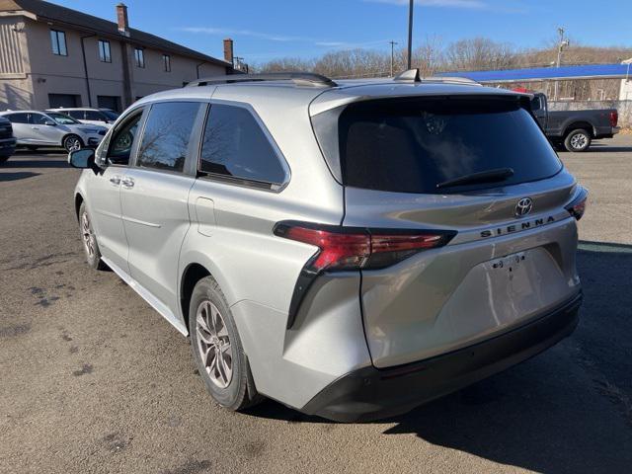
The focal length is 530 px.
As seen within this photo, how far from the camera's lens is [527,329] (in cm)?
269

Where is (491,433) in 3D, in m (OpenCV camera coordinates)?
(0.96, 1.08, 2.91)

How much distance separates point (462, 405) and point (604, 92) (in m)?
50.7

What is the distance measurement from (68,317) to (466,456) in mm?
3447

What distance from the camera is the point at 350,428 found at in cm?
299

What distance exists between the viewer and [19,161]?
18312 mm

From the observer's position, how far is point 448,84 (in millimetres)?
3016

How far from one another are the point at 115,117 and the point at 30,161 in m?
6.28

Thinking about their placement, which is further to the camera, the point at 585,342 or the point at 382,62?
the point at 382,62

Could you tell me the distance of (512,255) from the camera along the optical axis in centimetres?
255

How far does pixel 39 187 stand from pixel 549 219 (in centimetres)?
1215

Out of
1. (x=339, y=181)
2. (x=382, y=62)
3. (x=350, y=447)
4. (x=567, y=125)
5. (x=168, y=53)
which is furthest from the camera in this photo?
(x=382, y=62)

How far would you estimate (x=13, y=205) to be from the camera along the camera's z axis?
9.70 metres

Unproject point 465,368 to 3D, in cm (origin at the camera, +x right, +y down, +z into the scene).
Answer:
(70, 62, 248)

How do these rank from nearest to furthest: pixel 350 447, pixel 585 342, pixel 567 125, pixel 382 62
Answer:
pixel 350 447 < pixel 585 342 < pixel 567 125 < pixel 382 62

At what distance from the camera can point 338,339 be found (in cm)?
225

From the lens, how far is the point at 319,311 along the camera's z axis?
2.26 m

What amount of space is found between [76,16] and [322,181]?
38.0m

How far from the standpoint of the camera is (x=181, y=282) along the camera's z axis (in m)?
3.31

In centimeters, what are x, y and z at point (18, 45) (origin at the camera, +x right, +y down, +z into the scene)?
(-1528, -981, 2717)

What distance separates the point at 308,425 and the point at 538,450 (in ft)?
4.03

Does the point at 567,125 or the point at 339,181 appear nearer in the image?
the point at 339,181

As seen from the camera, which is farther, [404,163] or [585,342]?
[585,342]
